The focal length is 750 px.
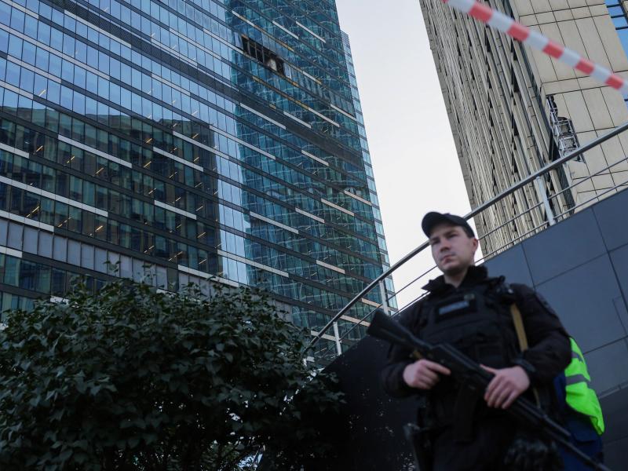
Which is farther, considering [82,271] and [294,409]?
[82,271]

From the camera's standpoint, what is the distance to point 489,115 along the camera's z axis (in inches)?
1775

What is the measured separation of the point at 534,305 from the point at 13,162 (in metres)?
62.9

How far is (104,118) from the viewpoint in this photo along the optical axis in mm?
70543

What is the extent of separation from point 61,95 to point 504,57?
1783 inches

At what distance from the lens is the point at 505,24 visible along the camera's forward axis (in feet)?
14.6

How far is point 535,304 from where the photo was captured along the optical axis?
171 inches

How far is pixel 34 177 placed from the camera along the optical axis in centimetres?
6237

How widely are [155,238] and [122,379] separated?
60.7 m

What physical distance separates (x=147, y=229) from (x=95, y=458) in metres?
61.1

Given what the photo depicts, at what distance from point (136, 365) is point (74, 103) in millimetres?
61501

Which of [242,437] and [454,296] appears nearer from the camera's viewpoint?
[454,296]

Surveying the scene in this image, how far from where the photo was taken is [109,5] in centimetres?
7545

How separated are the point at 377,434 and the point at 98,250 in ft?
184

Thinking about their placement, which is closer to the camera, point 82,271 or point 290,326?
point 290,326

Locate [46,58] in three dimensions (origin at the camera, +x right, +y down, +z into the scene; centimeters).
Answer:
(-2346, -1555, 6686)

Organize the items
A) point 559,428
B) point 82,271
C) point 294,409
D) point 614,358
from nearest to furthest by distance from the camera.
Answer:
point 559,428
point 614,358
point 294,409
point 82,271

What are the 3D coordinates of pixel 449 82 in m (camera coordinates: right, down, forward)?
(13.73, -15.48, 75.84)

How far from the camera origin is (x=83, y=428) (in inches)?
416

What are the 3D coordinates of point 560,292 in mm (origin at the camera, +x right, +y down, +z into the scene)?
(3374, 781, 10208)

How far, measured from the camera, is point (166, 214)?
7313 cm

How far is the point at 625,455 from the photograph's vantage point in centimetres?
879

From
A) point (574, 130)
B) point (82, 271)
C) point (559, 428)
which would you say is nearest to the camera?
point (559, 428)
